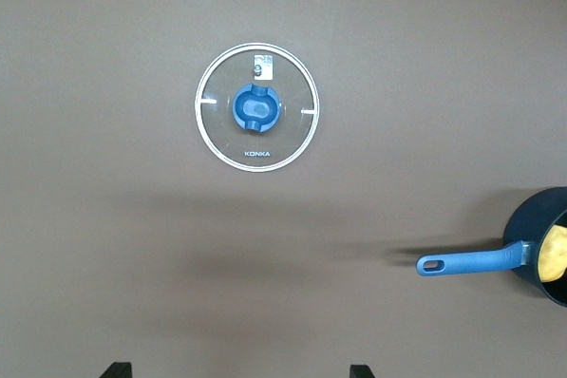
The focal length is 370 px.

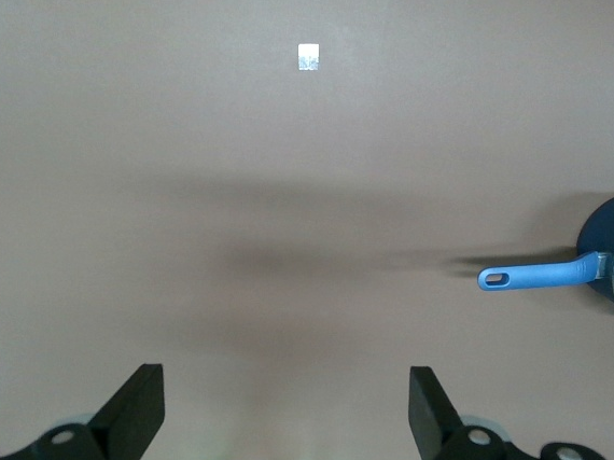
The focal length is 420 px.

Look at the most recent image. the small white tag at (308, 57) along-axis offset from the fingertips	37 cm
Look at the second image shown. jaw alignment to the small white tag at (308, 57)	right: 0 cm, up: 23 cm
